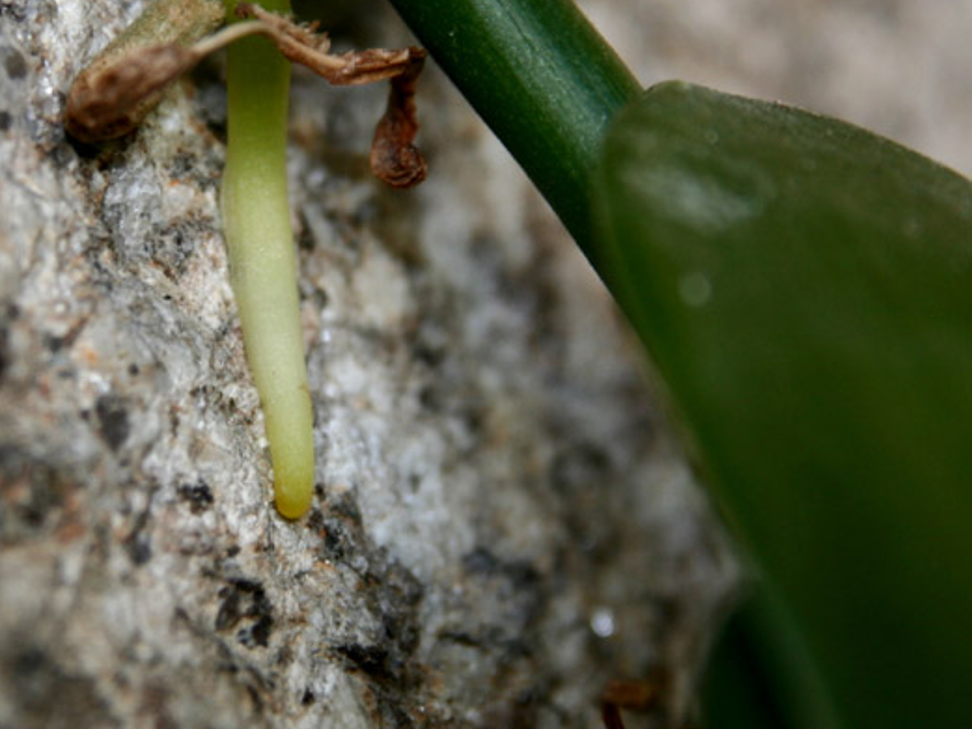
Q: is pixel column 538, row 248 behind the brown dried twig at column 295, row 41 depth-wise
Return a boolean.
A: true
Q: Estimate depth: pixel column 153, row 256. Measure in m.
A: 0.121
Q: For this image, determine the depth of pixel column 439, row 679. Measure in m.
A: 0.127
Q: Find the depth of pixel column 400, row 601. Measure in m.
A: 0.126
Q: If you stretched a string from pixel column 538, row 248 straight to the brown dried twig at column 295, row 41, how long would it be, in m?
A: 0.041
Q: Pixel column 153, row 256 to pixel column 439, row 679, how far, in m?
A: 0.030
